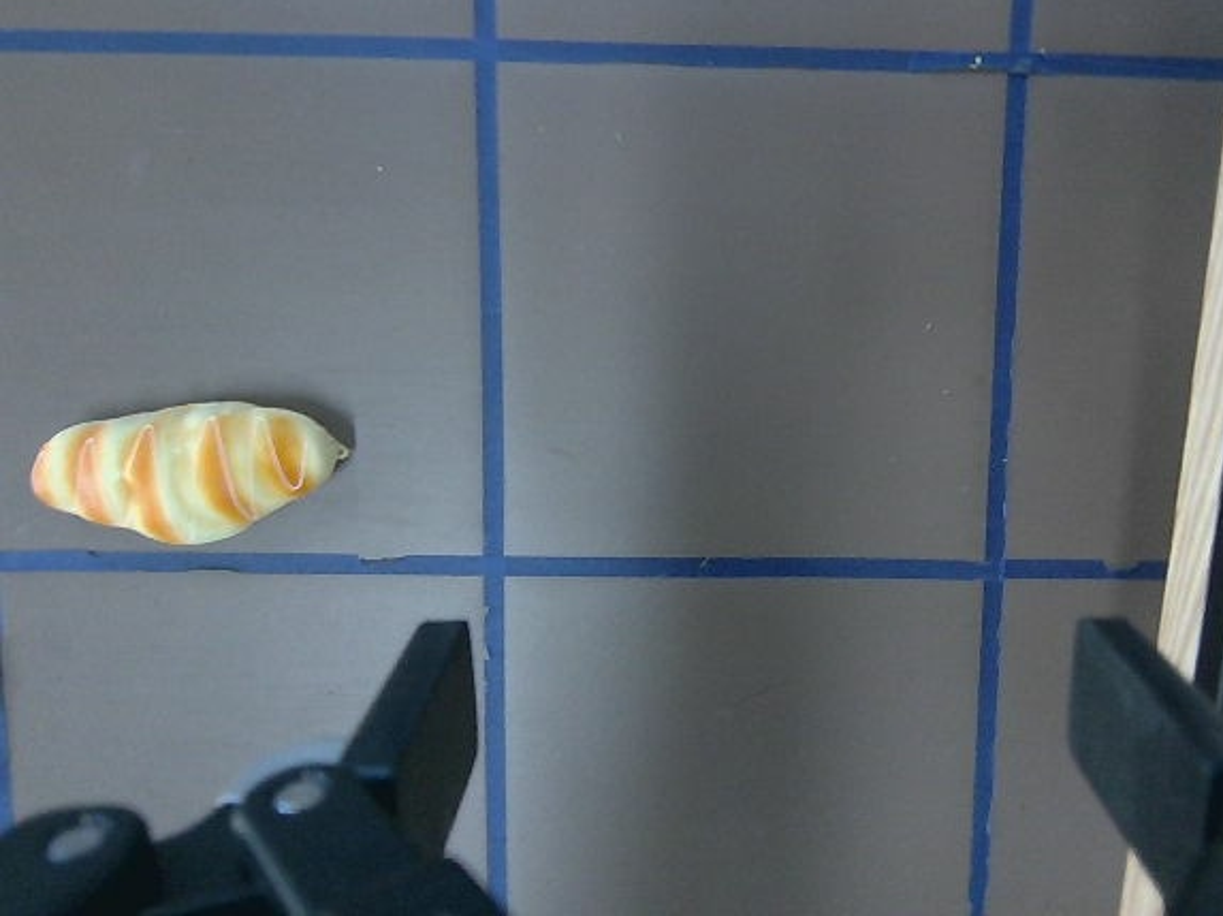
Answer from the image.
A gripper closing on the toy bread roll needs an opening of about 2.4 in.
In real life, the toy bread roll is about 5.3 in long.
